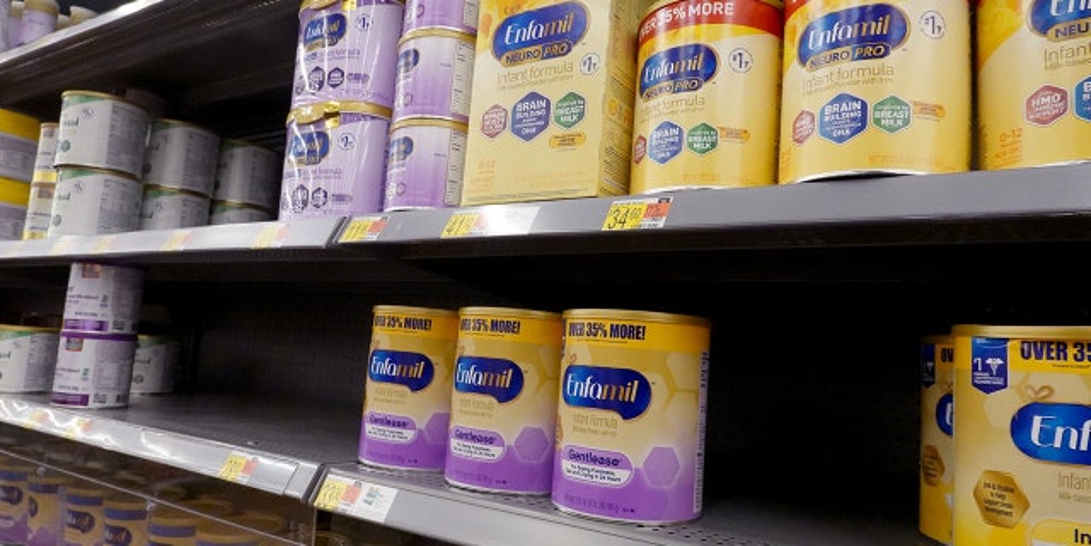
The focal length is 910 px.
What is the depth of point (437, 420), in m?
0.818
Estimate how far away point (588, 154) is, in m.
0.719
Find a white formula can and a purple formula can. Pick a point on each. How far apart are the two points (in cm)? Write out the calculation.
White formula can: at (101, 132), depth ≈ 118.2 cm
Purple formula can: at (334, 161), depth ≈ 89.5 cm
Offset across the image ≈ 37.7 cm
Depth offset = 118.2 - 89.5 = 28.7 cm
Total distance = sqrt(offset across the image^2 + depth offset^2) = sqrt(37.7^2 + 28.7^2) = 47.4 cm
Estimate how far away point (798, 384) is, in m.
0.948
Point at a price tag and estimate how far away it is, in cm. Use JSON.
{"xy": [355, 499], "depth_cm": 76.7}
